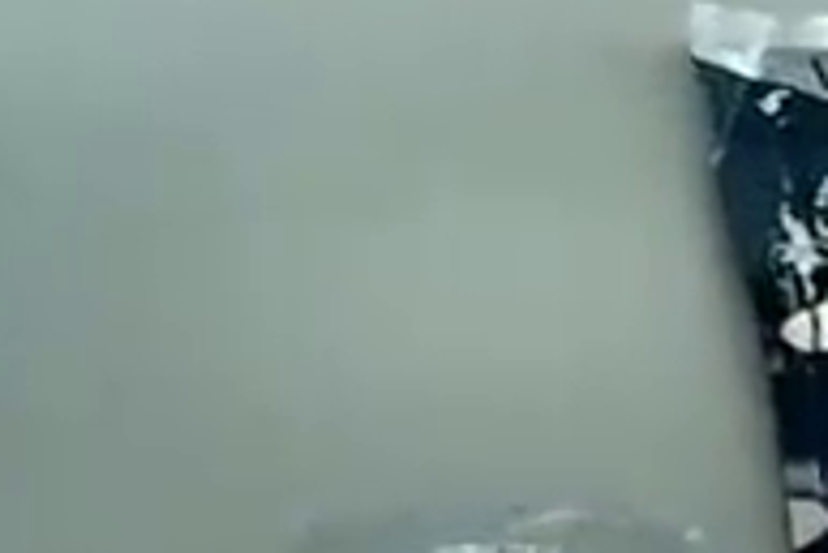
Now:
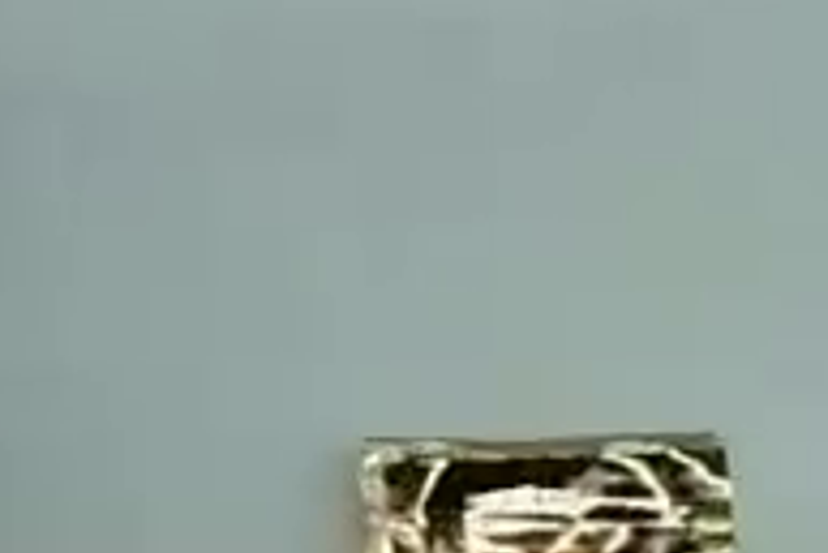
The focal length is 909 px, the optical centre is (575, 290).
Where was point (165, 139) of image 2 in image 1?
out of view
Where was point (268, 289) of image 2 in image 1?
out of view
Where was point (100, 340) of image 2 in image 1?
out of view
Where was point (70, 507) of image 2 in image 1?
out of view
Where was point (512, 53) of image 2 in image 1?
out of view
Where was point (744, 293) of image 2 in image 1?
out of view
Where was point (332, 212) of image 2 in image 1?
out of view
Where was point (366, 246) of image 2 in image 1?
out of view
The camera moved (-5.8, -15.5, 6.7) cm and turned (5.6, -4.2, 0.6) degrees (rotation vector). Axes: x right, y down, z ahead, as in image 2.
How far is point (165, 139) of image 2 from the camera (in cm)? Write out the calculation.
Same point in image 1: out of view, so can't triangulate
Estimated depth ~ 19.1 cm
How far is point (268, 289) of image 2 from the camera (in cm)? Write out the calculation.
Same point in image 1: out of view, so can't triangulate
Estimated depth ~ 17.3 cm
